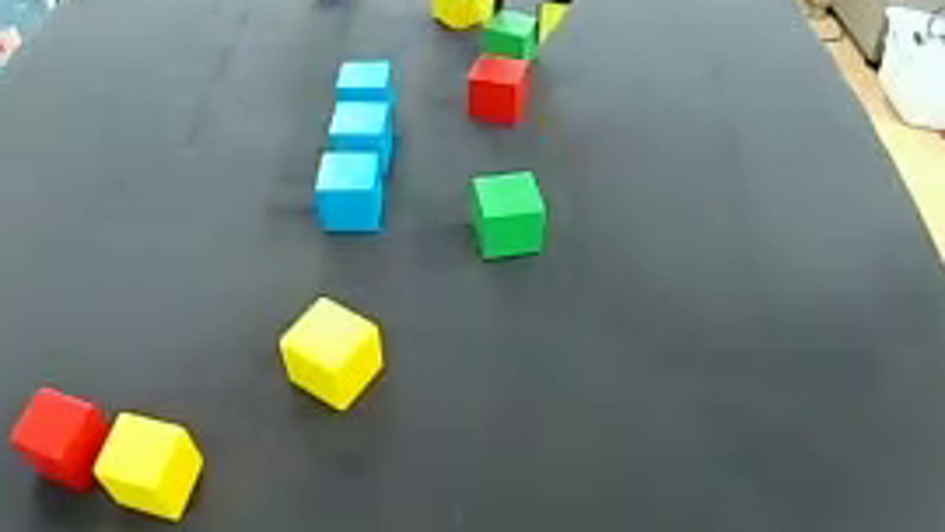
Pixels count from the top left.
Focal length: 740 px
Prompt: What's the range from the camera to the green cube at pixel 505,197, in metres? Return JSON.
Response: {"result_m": 0.36}

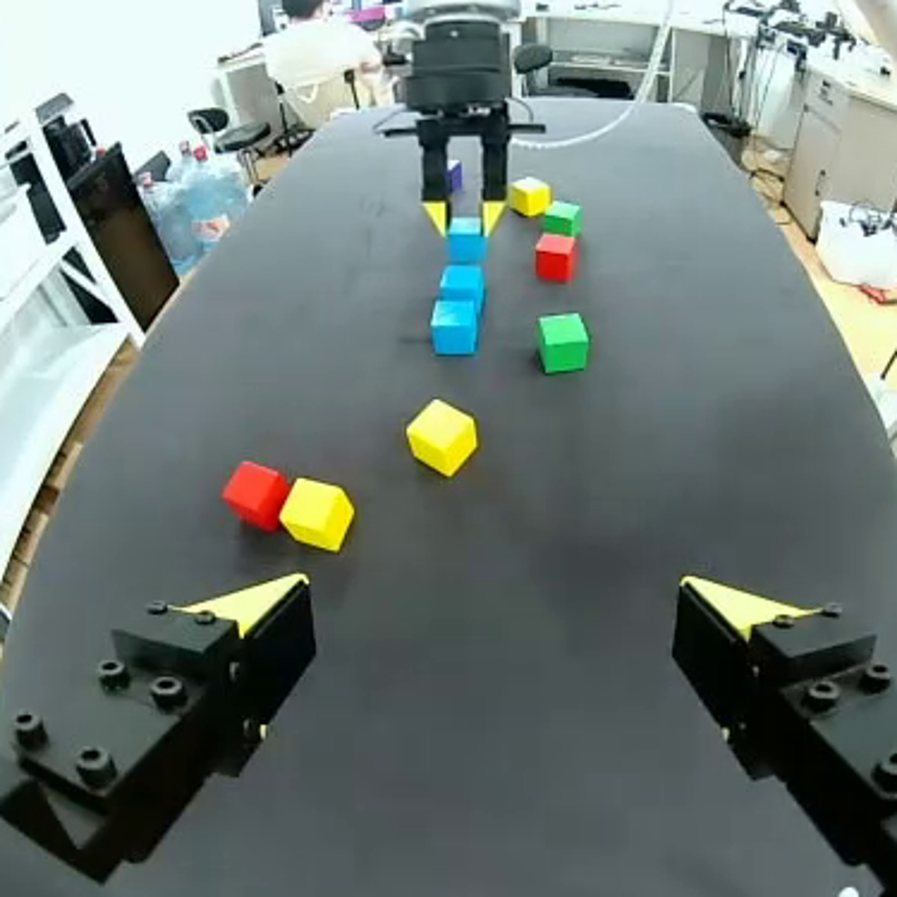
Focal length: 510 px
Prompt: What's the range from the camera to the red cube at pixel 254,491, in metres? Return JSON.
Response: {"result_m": 0.28}

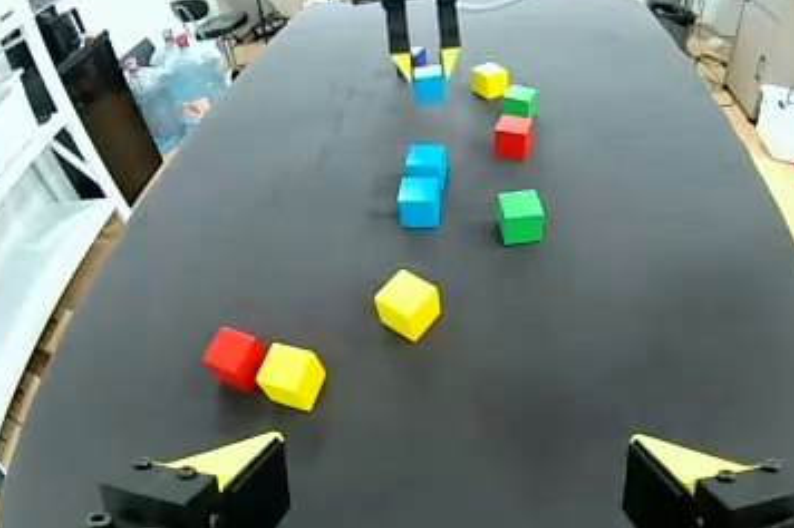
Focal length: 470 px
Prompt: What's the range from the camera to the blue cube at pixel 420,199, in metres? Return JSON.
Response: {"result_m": 0.37}

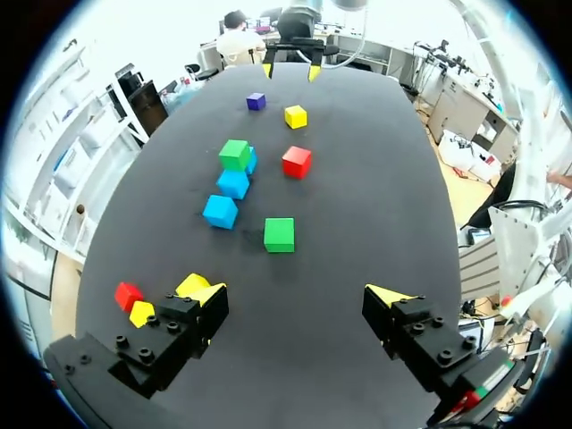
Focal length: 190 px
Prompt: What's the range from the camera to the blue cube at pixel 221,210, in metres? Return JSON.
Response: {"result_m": 0.21}

